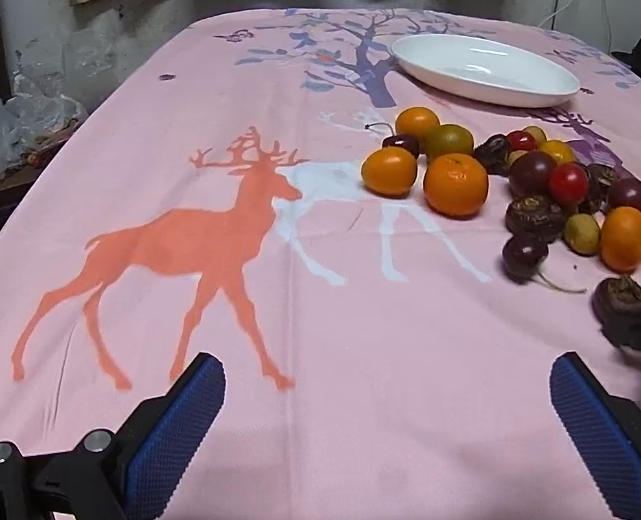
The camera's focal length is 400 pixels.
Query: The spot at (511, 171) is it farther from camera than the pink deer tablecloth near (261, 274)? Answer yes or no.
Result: yes
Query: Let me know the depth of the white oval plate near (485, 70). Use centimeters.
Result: 48.7 centimeters
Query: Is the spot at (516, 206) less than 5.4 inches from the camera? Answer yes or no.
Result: no
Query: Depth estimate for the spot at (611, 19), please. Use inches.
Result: 39.1 inches
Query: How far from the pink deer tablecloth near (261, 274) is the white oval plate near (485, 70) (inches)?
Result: 18.2 inches
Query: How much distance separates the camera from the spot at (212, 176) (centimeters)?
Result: 29.6 centimeters
